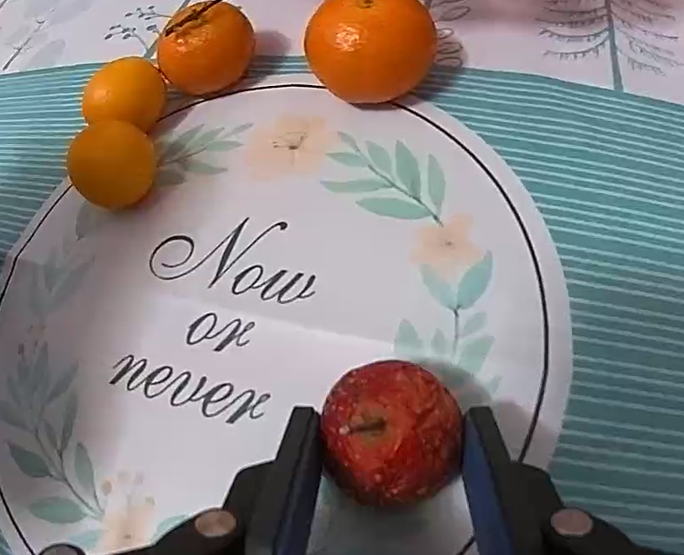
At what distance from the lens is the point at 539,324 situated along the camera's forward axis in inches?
5.33

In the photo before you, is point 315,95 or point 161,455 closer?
point 161,455

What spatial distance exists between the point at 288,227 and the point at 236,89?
7.4 cm

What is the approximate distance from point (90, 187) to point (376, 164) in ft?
0.320

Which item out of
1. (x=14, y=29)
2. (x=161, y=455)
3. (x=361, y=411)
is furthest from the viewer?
(x=14, y=29)

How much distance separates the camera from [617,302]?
0.438 feet

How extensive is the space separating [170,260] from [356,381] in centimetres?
8.6

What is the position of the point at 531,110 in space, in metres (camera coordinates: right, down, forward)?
(0.065, -0.059, 0.170)

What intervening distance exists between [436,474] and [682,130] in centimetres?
14.7

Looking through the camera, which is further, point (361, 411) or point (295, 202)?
point (295, 202)

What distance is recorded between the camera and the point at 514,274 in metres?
0.143

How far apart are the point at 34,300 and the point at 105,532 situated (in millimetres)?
90

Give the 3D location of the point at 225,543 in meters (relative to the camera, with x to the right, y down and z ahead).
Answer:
(-0.019, 0.041, 0.074)

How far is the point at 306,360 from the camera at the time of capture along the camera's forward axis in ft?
0.471

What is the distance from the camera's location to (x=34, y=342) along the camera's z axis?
16.5cm

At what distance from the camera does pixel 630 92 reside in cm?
16.7

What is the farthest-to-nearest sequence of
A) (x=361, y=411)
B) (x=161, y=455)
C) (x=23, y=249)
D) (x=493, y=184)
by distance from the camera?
(x=23, y=249)
(x=493, y=184)
(x=161, y=455)
(x=361, y=411)

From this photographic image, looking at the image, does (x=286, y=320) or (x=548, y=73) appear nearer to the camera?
(x=286, y=320)

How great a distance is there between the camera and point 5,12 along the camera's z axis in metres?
0.318

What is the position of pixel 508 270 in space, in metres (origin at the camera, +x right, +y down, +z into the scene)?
(0.047, -0.002, 0.144)

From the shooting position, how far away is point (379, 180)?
0.548ft

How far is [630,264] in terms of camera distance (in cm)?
13.8

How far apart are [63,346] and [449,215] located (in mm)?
134
